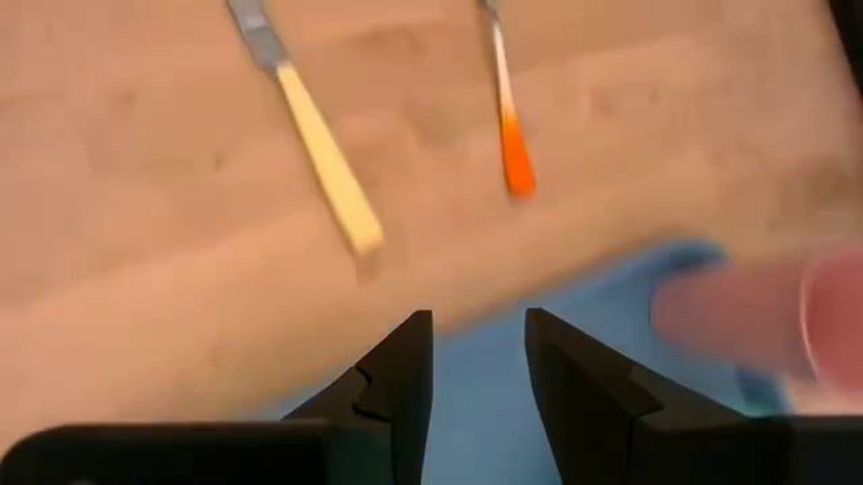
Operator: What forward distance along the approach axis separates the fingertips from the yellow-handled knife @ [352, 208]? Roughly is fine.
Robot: 15 centimeters
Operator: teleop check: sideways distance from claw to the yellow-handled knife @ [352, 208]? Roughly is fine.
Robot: Left 6 centimeters
